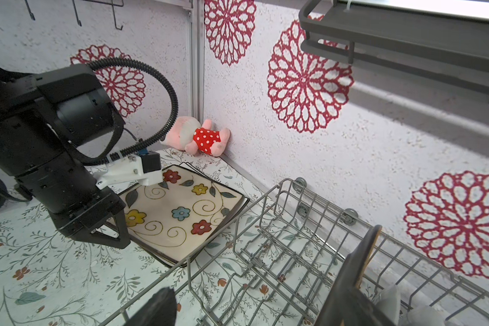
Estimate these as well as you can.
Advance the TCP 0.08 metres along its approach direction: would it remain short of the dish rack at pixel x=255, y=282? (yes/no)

yes

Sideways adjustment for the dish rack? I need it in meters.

0.006 metres left

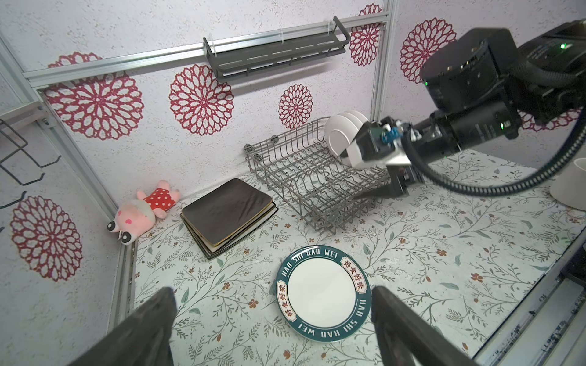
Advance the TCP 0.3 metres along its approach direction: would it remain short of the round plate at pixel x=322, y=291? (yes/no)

no

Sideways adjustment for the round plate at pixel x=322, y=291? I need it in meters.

0.097 metres right

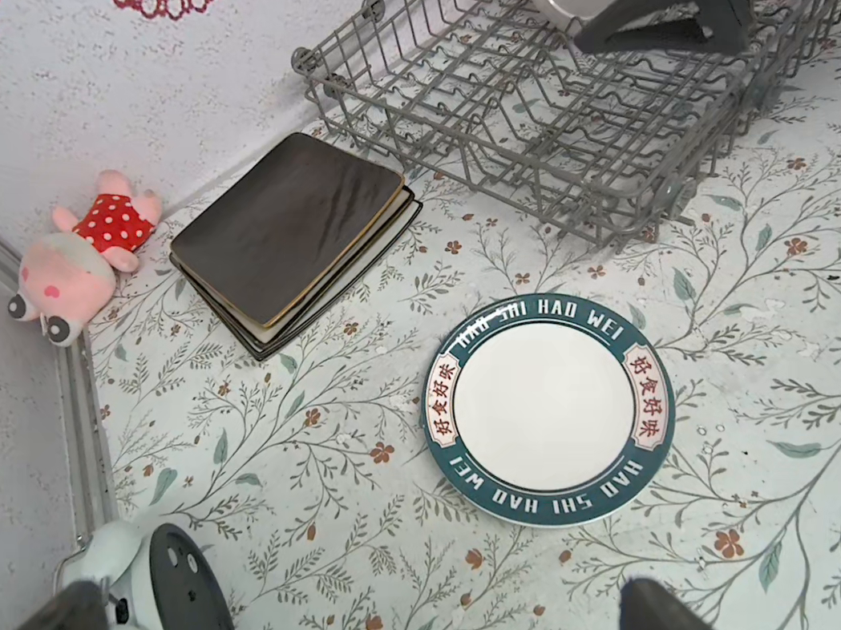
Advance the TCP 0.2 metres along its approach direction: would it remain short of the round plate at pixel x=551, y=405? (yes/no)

yes

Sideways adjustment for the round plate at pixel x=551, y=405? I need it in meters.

0.144 metres right

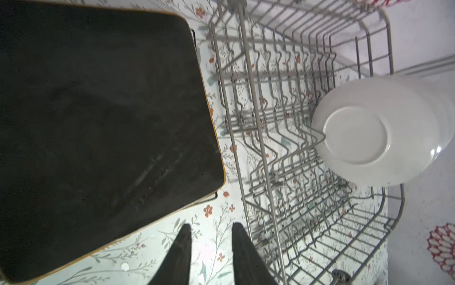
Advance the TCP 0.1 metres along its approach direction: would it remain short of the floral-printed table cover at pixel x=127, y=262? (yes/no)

no

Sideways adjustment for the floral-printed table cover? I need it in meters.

0.110 metres left

